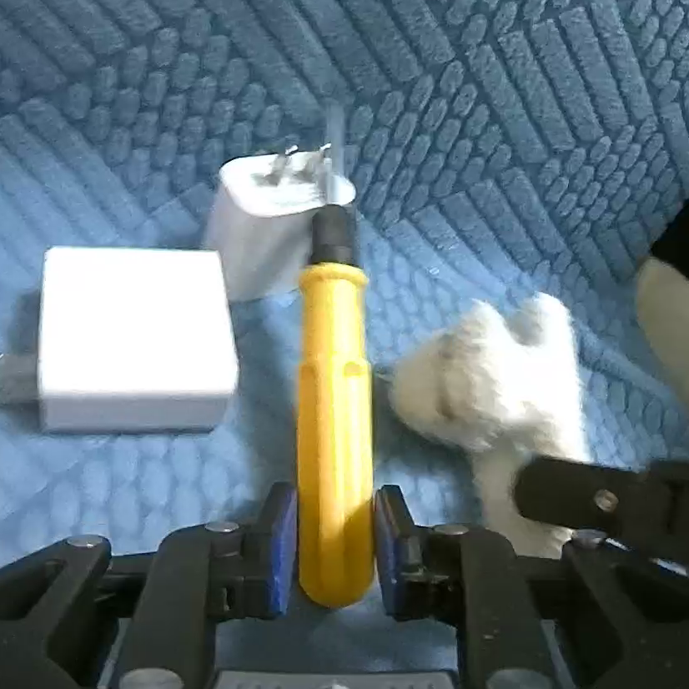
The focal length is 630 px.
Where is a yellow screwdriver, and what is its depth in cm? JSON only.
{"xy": [336, 562], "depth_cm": 14.8}
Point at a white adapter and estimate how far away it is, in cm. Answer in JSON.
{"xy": [137, 348], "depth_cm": 16.6}
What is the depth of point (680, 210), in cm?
28.8
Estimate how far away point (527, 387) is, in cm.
17.4
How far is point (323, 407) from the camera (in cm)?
16.0
